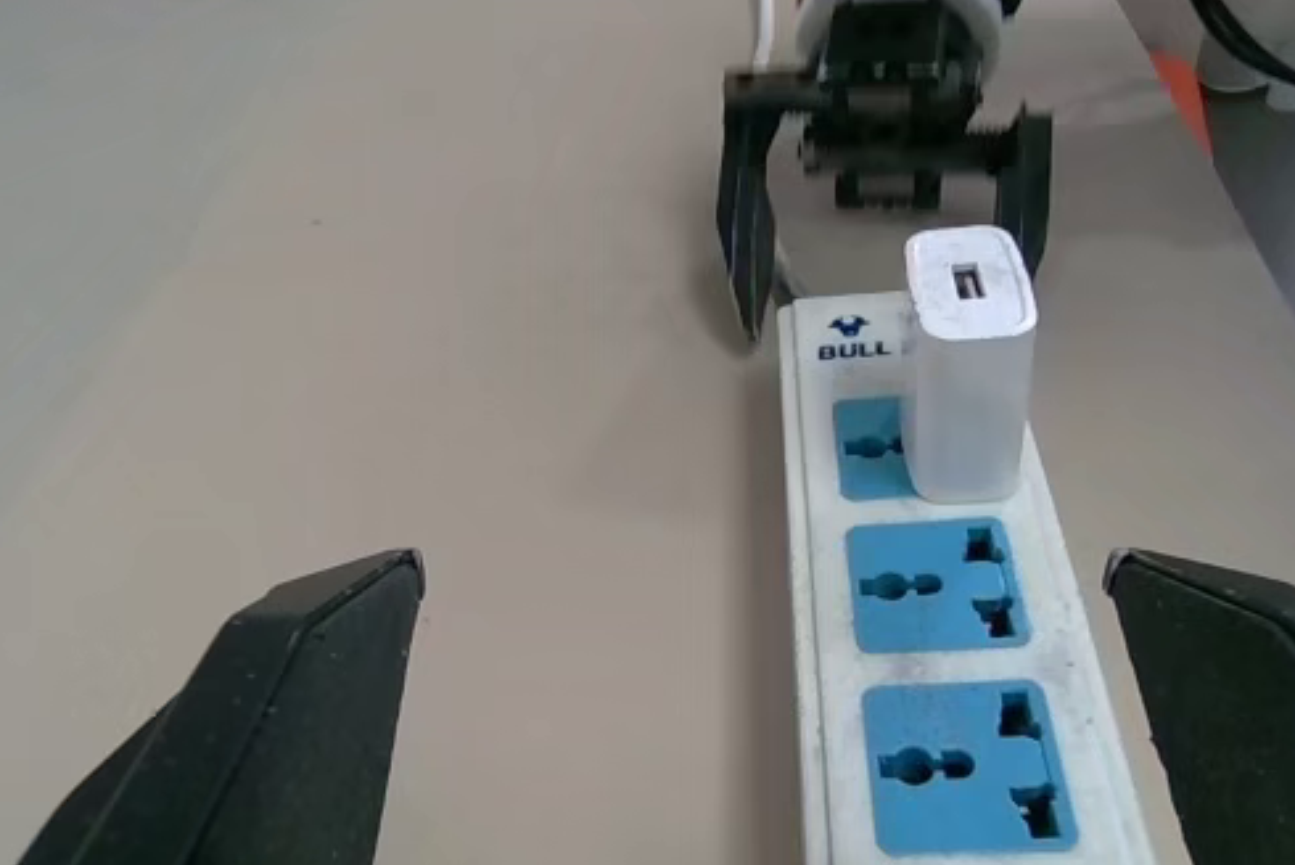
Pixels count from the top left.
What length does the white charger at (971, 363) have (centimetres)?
~5.7 centimetres

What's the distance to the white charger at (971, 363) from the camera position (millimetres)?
~198 millimetres

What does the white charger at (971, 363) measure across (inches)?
~0.9 inches

